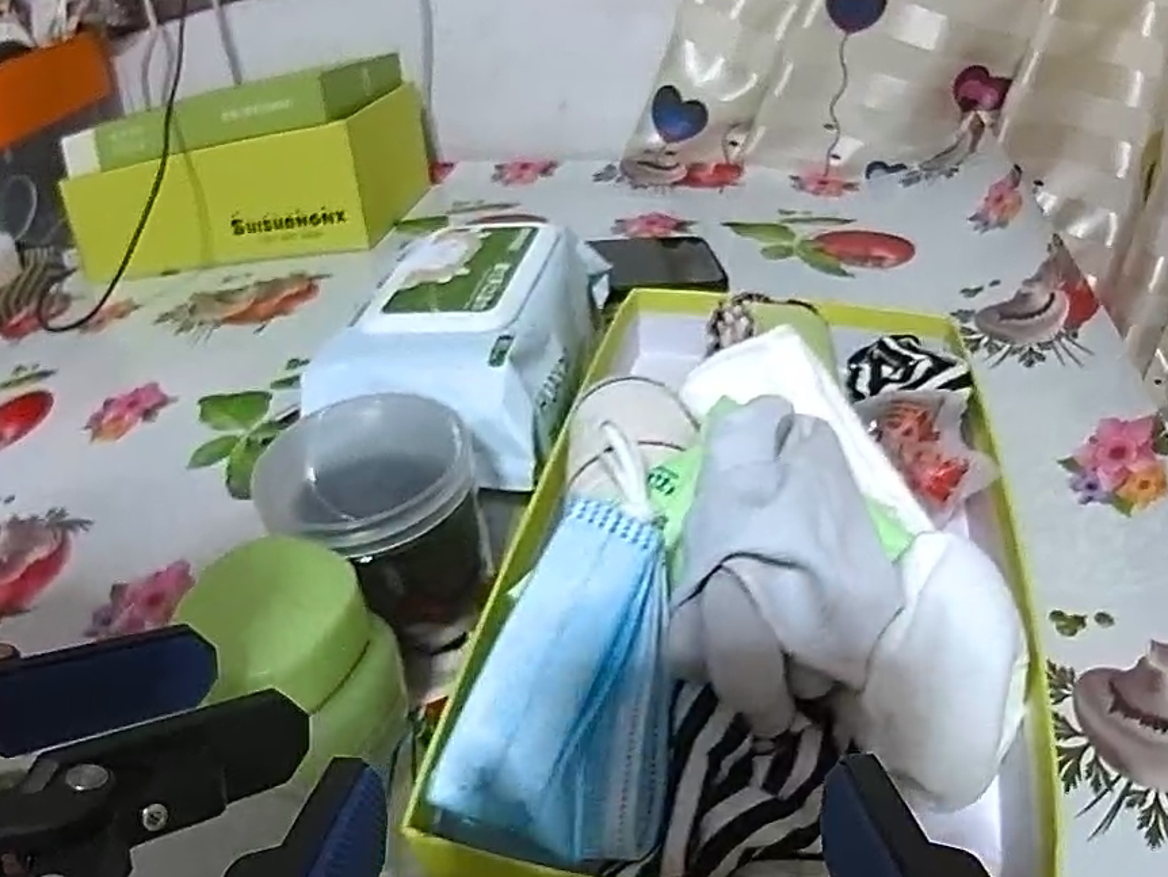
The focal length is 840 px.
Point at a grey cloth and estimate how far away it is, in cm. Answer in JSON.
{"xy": [785, 602], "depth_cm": 18.0}
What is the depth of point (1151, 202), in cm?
47.6
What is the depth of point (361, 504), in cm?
24.3
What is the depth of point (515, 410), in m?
0.29
